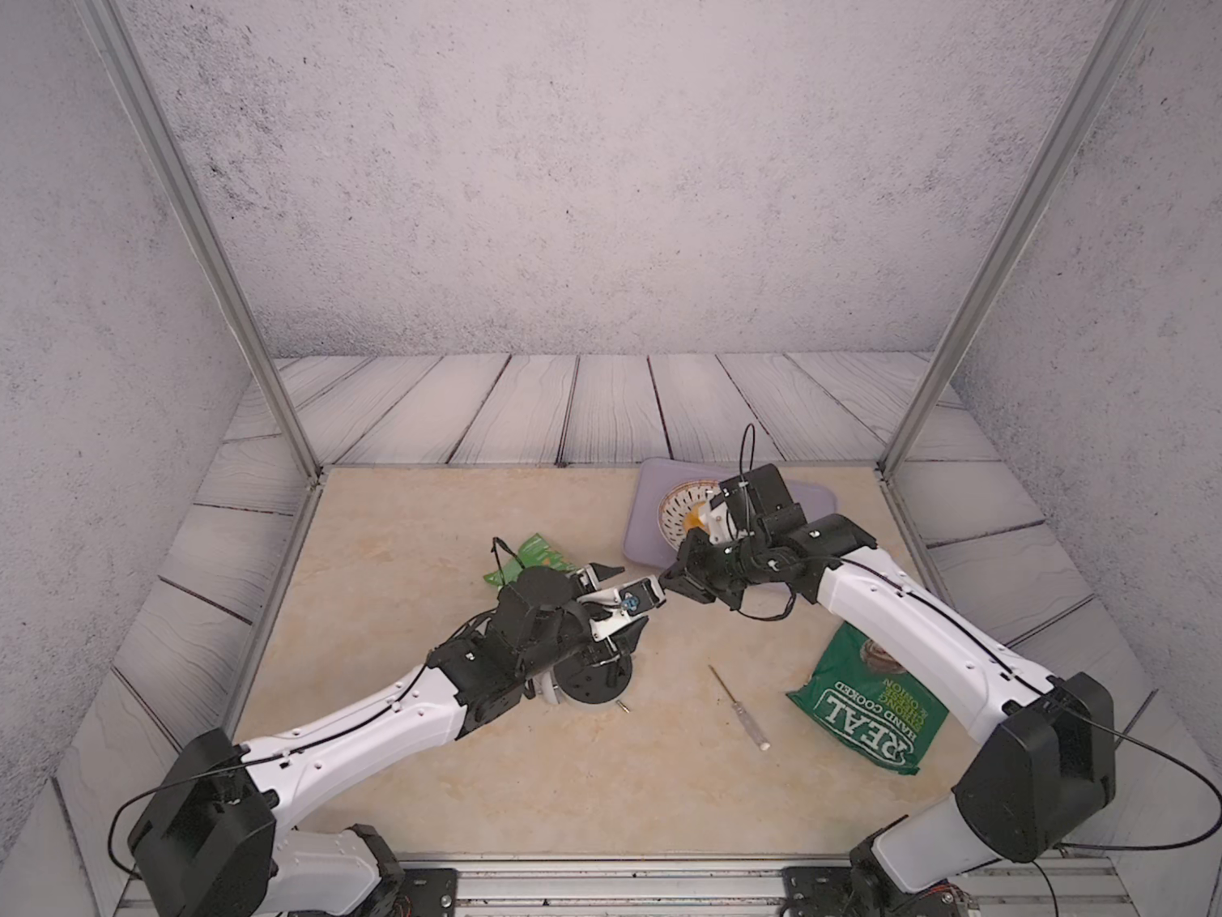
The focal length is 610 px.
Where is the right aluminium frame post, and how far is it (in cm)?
(1129, 16), 70.6 cm
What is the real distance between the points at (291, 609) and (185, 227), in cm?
60.0
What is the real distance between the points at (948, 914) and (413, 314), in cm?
112.0
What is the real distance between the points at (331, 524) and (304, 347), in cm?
32.3
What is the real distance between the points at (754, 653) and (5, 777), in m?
0.925
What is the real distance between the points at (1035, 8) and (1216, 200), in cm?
30.9
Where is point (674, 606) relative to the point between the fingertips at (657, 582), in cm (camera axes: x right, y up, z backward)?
1.7, -2.6, 3.4
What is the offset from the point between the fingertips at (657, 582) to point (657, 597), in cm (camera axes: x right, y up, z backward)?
-2.4, 0.4, 16.8
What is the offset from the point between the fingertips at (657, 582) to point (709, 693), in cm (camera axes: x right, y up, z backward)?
9.5, -18.0, -10.7
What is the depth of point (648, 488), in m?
1.188
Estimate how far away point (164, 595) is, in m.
0.827
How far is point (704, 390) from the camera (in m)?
1.131
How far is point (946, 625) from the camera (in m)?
0.497
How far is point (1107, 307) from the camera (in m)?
0.768
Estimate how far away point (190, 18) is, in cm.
72.5
